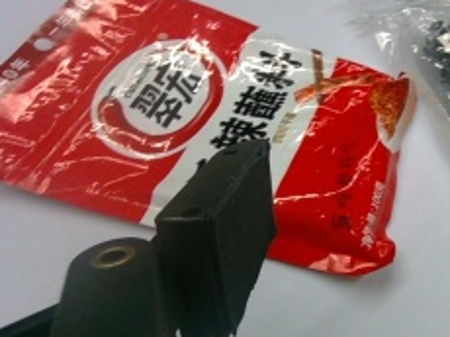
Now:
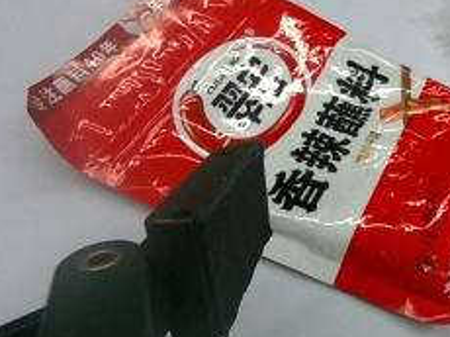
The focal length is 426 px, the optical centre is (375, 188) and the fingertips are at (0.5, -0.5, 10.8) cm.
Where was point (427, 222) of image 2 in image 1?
[342, 186]
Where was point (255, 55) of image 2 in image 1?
[170, 58]
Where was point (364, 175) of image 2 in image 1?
[281, 152]
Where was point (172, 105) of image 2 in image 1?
[90, 112]
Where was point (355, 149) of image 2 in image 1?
[271, 131]
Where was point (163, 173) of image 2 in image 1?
[87, 175]
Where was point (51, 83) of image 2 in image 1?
out of view
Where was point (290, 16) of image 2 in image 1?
[201, 17]
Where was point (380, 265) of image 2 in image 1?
[300, 230]
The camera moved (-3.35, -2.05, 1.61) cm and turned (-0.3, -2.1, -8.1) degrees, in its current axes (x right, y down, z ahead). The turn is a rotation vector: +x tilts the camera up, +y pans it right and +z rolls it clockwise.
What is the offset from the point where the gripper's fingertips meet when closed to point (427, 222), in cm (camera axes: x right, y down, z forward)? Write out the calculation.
Match in image 1: (342, 186)
Lens distortion: small
Corrected for the turn = (342, 186) rotated by (0.3, 2.1, 8.1) degrees = (358, 180)
Disparity in x = 358 − 427 = -69 px
Pixels from centre = 358 − 375 = -17 px
Depth = (focal length × move right − pixels from centre × move ahead) ÷ disparity = (426 × (-3.35) − (-17) × 1.61) ÷ (-69) = (-1427.1 − (-27.37)) ÷ (-69) = -1399.73 ÷ (-69) = 20.3 cm
Right of the camera = (x − centre x) × depth ÷ focal length = (427 − 375) × 20.3 ÷ 426 = 2.5 cm
Down from the camera = (y − centre y) × depth ÷ focal length = (222 − 188) × 20.3 ÷ 426 = 1.6 cm
Offset = (right, down, depth) − fingertips = (2.5, 1.6, 20.3) − (0.5, -0.5, 10.8) = (2.0, 2.1, 9.5) cm
If I closed now, would that point be between the fingertips? no
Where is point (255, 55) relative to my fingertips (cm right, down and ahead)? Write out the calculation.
Match in image 1: (170, 58)
Lens distortion: small
Corrected for the turn = (170, 58) rotated by (0.3, 2.1, 8.1) degrees = (209, 32)
Disparity in x = 209 − 255 = -46 px
Pixels from centre = 209 − 375 = -166 px
Depth = (focal length × move right − pixels from centre × move ahead) ÷ disparity = (426 × (-3.35) − (-166) × 1.61) ÷ (-46) = (-1427.1 − (-267.26)) ÷ (-46) = -1159.84 ÷ (-46) = 25.2 cm
Right of the camera = (x − centre x) × depth ÷ focal length = (255 − 375) × 25.2 ÷ 426 = -7.1 cm
Down from the camera = (y − centre y) × depth ÷ focal length = (55 − 188) × 25.2 ÷ 426 = -7.9 cm
Offset = (right, down, depth) − fingertips = (-7.1, -7.9, 25.2) − (0.5, -0.5, 10.8) = (-7.6, -7.4, 14.4) cm
If I closed now, would that point be between the fingertips? no
